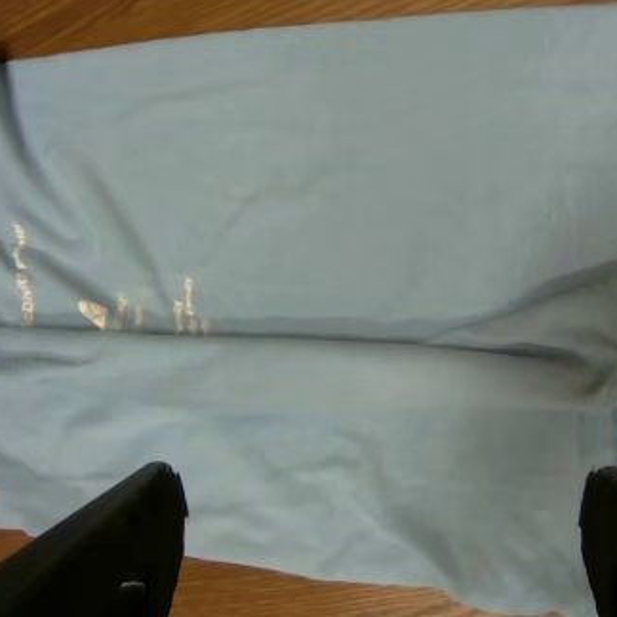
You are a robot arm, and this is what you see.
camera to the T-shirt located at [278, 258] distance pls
33.7 cm or so.
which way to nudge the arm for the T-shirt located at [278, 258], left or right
The answer is left.
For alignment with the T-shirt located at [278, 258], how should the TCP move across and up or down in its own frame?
The gripper should go 5.7 cm left and 6.2 cm down.
